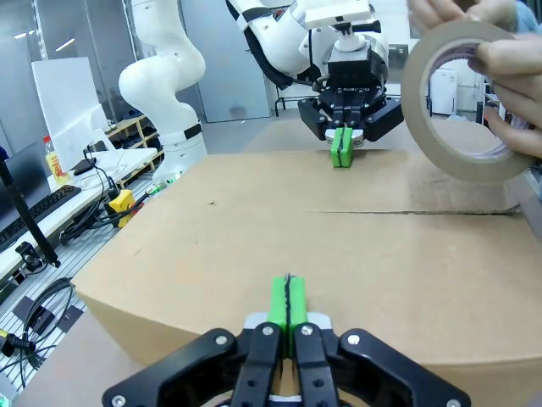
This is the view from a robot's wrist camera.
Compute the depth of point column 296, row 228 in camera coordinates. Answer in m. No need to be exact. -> Around 0.23 m.
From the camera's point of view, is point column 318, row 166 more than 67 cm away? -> no
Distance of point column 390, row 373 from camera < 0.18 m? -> yes
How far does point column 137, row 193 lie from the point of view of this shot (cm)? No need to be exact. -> Roughly 92 cm.
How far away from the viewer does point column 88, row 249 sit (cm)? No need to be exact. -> About 70 cm from the camera.
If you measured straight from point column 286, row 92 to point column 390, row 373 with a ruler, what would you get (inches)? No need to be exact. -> roughly 159 in
